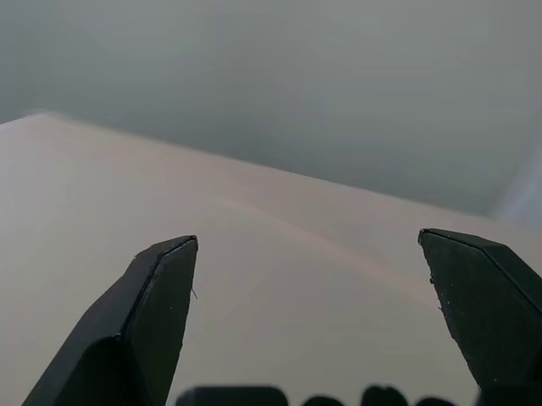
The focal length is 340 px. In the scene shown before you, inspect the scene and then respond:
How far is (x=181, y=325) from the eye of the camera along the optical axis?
0.088m

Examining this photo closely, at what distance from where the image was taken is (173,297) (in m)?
0.082

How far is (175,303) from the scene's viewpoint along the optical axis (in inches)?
3.29

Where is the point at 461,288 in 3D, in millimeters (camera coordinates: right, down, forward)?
(47, 21, 84)

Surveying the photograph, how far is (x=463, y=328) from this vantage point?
82 mm

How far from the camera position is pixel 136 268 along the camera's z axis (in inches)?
3.03

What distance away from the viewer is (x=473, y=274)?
0.261 feet

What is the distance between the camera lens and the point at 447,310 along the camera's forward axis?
9.1 cm

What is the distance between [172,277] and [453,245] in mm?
74

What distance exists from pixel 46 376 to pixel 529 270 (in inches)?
3.73

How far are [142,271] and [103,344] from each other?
2.0 centimetres

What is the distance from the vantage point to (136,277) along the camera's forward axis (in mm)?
73

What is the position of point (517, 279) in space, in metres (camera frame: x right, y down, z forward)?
(0.049, 0.015, 0.067)

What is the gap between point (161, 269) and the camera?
76 millimetres

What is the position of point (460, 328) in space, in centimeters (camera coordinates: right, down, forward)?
(4.7, 3.1, 8.4)

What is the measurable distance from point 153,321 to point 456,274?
0.248 feet
